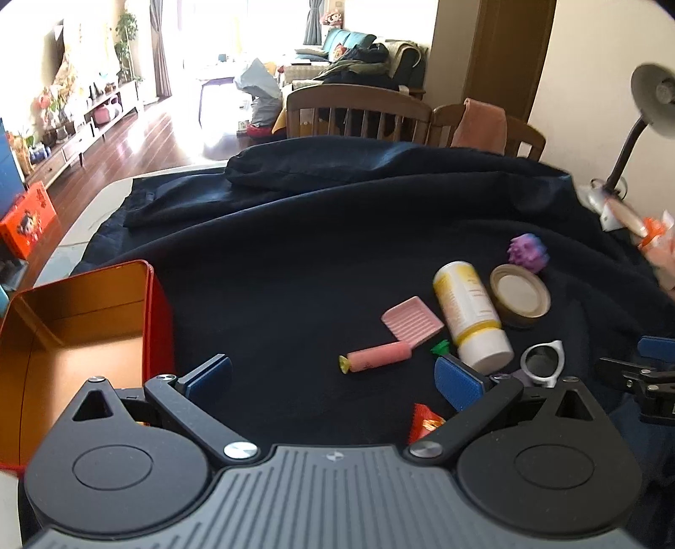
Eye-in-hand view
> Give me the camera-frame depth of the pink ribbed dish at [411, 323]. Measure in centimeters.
28.4 centimeters
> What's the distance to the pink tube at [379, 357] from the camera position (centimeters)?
25.2 centimeters
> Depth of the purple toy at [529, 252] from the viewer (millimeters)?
318 millimeters
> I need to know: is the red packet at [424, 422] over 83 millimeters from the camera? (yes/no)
yes
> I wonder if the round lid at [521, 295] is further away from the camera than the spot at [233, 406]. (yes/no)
yes
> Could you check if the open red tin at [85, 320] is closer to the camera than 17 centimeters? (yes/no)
no
